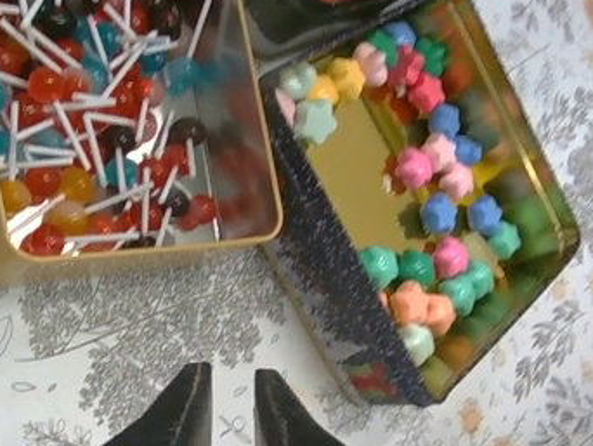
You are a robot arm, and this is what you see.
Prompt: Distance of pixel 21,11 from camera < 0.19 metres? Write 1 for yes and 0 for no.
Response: 0

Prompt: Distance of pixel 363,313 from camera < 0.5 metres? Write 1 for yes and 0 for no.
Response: 1

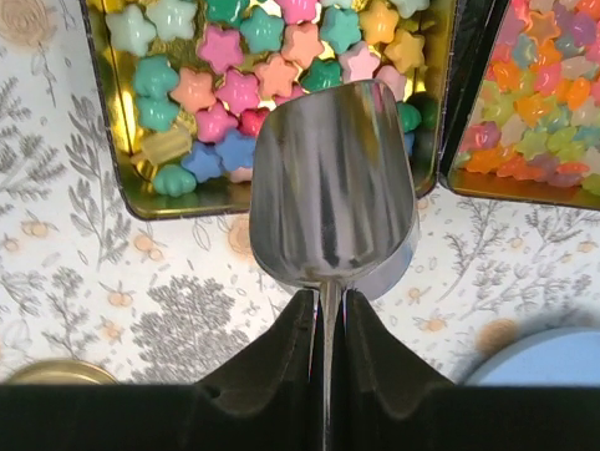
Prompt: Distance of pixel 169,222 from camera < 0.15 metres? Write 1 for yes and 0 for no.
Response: 0

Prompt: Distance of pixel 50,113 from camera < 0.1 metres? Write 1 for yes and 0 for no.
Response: 0

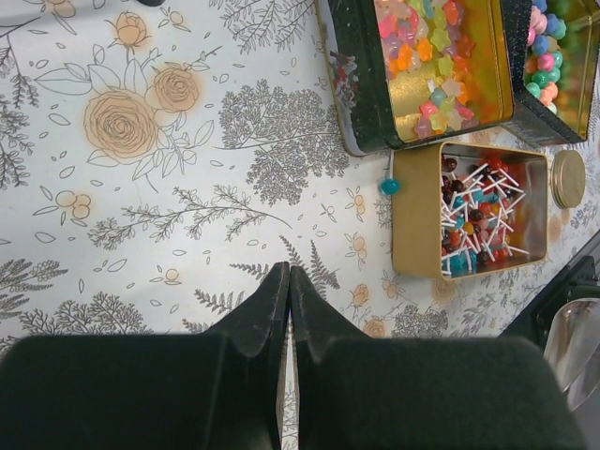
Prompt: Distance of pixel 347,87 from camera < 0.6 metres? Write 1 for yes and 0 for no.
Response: 1

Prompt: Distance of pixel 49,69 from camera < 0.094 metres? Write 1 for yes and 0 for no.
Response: 0

